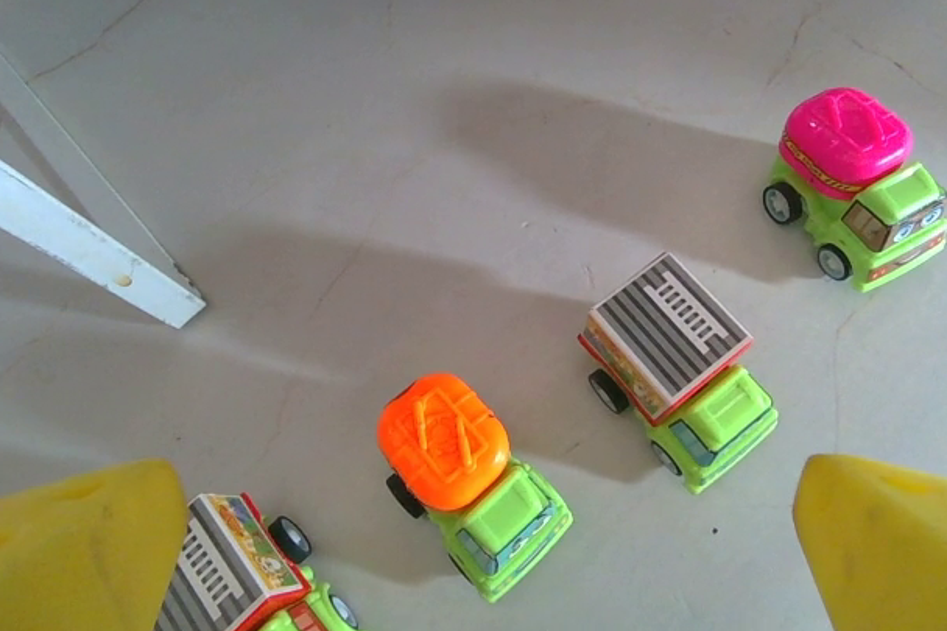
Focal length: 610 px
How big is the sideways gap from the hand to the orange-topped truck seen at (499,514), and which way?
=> Right: 0.3 centimetres
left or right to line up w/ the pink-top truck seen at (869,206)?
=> Right
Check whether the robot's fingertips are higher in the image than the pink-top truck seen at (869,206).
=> No
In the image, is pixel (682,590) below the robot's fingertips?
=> Yes
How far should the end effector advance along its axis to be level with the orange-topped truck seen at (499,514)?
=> Roughly 2.8 centimetres
